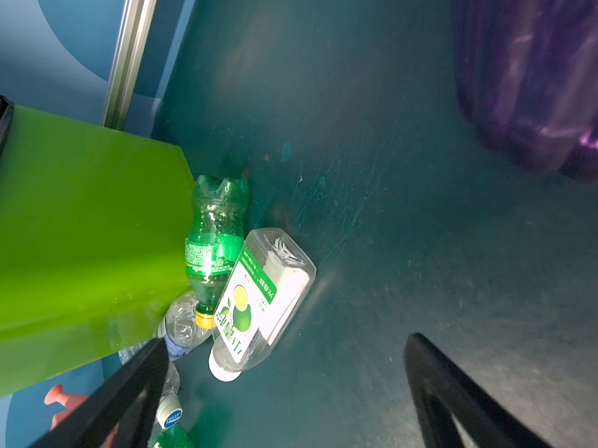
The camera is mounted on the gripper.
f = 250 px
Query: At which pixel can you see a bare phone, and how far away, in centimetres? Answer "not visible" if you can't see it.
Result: not visible
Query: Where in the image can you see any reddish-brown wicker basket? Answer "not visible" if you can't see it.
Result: not visible
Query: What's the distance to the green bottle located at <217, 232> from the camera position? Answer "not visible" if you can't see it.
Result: 26 cm
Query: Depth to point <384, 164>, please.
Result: 19 cm
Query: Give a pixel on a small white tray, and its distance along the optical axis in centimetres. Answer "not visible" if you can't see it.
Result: not visible
